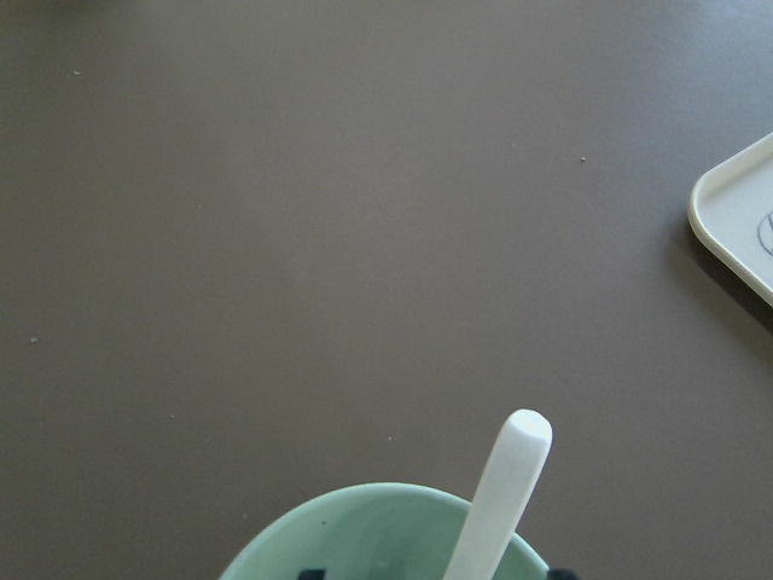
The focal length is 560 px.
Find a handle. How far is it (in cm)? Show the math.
Location: (501, 497)
Endpoints: (476, 490), (524, 509)
Size in the image = sqrt((524 - 476)^2 + (509 - 490)^2) = 52 px
Physical size ≈ 1.7 cm
Distance = focal length * physical size / size in the image = 560 * 1.7 / 52 = 18.3 cm
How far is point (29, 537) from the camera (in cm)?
25.3
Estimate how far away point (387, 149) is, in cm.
35.2
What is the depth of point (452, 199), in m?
0.33
